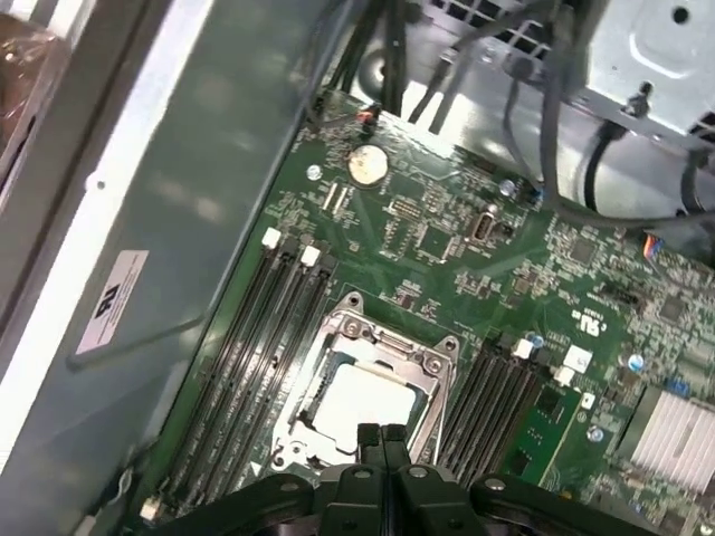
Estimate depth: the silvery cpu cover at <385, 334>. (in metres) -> Roughly 0.227 m.
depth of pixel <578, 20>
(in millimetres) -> Pixel <578, 20> sits about 163 mm away.
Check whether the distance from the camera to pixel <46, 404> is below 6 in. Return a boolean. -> True
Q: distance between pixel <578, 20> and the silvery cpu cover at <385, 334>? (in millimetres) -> Close to 156 mm.
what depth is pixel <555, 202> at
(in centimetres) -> The depth is 21.2 cm.
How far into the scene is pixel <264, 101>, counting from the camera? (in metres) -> Approximately 0.163 m.
